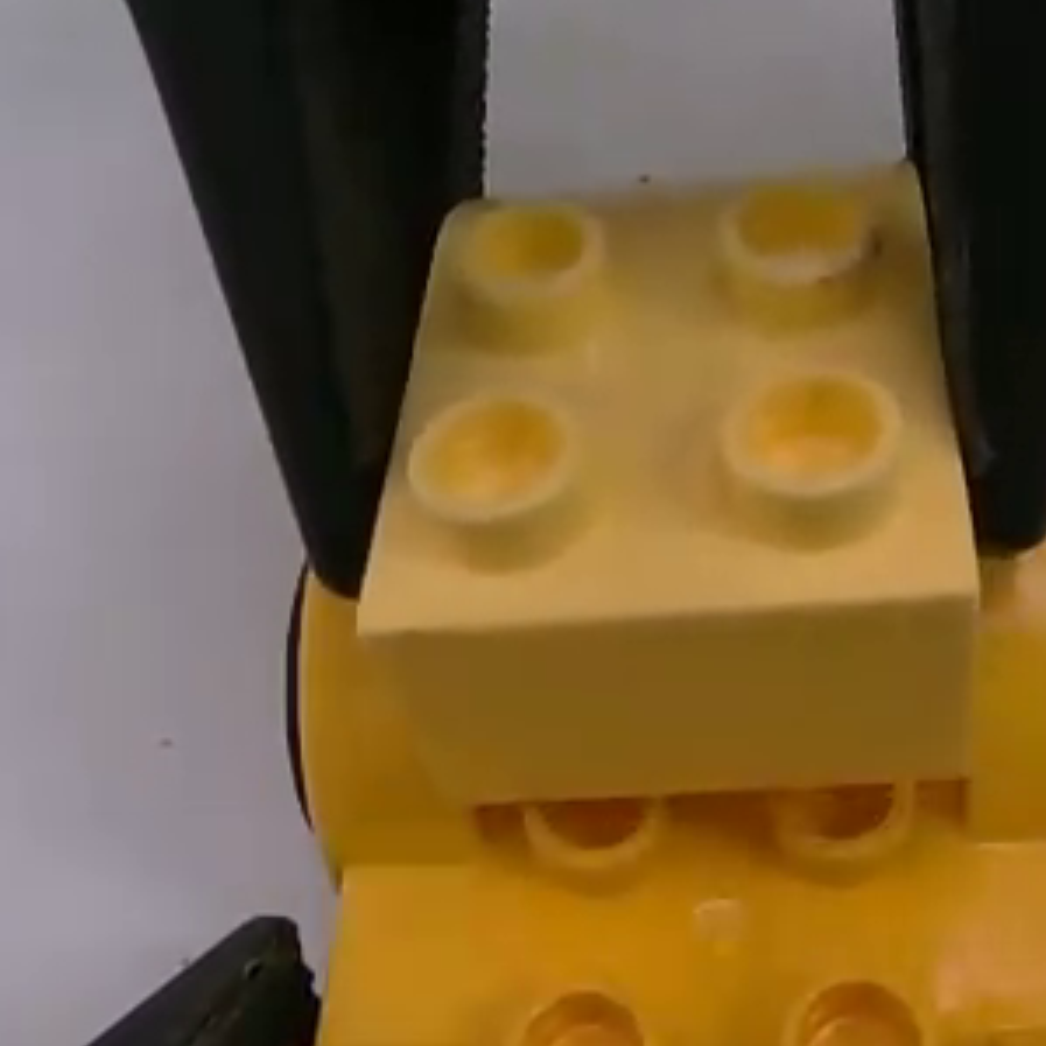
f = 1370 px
Q: Let's figure out how wide the pale block is. I need it in cm. No need to be exact.
A: 3 centimetres
Q: Depth reading at the pale block?
Options: 5 centimetres | 8 centimetres
A: 8 centimetres
